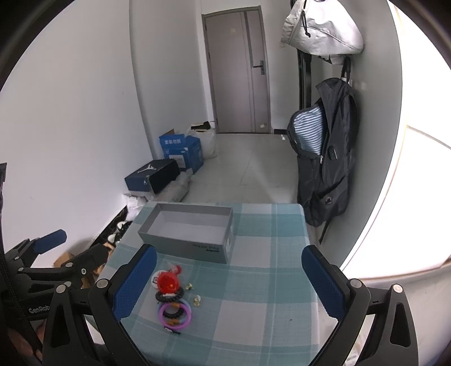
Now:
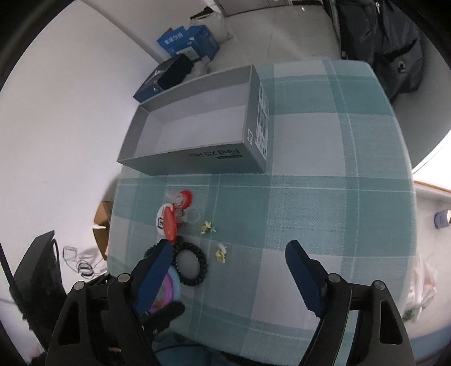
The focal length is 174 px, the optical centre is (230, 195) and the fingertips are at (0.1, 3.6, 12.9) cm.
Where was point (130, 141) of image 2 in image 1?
[147, 222]
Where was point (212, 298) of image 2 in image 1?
[186, 328]
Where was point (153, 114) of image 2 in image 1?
[163, 212]
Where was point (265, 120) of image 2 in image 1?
[231, 237]
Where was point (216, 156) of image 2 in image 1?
[206, 249]
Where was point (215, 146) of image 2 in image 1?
[209, 244]
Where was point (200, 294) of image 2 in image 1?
[178, 325]
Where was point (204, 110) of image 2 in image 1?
[196, 223]
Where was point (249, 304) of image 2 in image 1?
[212, 331]
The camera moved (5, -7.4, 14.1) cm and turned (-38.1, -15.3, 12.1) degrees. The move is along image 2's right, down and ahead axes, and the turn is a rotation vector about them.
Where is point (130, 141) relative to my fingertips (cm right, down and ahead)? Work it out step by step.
Same point in image 1: (147, 222)
Lens distortion: too large to triangulate
Depth by eye: about 20.9 cm
Right of the camera: about -14.2 cm
Down from the camera: about -7.6 cm
From the fingertips = (right, down, depth) - fingertips = (-14.2, -7.6, 20.9) - (0.1, 3.6, 12.9) = (-14.3, -11.2, 8.0) cm
Between the fingers? no
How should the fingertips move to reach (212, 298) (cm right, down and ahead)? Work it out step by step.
Same point in image 1: (186, 328)
Lens distortion: too large to triangulate
Depth by eye: about 16.3 cm
Right of the camera: about -1.9 cm
Down from the camera: about 11.2 cm
From the fingertips = (right, down, depth) - fingertips = (-1.9, 11.2, 16.3) - (0.1, 3.6, 12.9) = (-2.0, 7.6, 3.4) cm
Between the fingers? no
